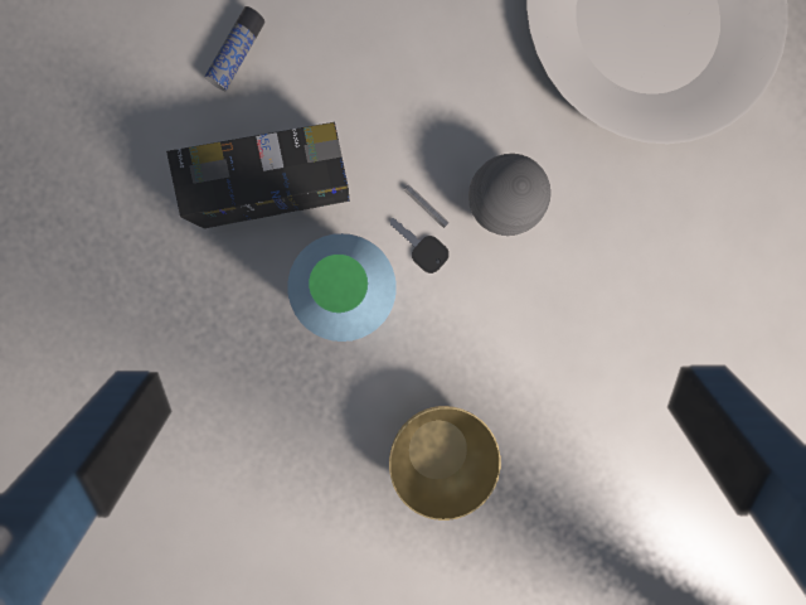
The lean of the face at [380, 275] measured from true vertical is 33°.
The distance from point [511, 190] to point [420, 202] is 8.3 cm.
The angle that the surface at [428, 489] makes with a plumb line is 39°.
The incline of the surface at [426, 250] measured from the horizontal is 0°.
